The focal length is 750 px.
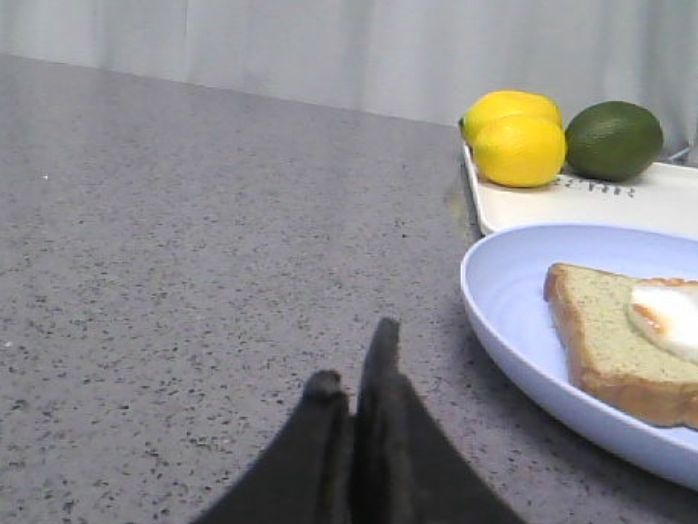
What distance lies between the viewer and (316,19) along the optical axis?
751 millimetres

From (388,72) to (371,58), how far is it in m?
0.02

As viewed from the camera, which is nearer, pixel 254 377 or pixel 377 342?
pixel 377 342

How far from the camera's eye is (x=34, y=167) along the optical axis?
485 millimetres

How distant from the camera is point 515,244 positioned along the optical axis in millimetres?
397

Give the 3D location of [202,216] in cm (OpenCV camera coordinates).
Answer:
(-8.6, -2.7, 44.5)

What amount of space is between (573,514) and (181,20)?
65.4cm

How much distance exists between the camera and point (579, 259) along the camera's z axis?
1.373 feet

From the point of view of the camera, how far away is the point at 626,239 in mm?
426

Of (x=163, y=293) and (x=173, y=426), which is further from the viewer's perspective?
(x=163, y=293)

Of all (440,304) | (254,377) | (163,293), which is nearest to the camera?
(254,377)

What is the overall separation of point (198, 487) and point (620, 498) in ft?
0.46

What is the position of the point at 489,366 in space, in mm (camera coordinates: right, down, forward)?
(61, 46, 326)

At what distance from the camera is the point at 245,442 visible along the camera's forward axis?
256 mm

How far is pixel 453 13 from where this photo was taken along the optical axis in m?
0.74

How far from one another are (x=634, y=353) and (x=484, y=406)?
6.5cm

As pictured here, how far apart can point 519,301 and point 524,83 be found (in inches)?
17.64

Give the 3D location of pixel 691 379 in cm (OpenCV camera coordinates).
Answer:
(13.1, 4.5, 28.6)

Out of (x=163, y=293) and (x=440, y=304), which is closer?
(x=163, y=293)

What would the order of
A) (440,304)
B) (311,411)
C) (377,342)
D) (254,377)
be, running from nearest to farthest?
(311,411) → (377,342) → (254,377) → (440,304)

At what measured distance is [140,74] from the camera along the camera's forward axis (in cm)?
78.6

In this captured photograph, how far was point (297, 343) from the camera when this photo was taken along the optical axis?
1.057 ft

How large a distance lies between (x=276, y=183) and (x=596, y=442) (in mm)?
316
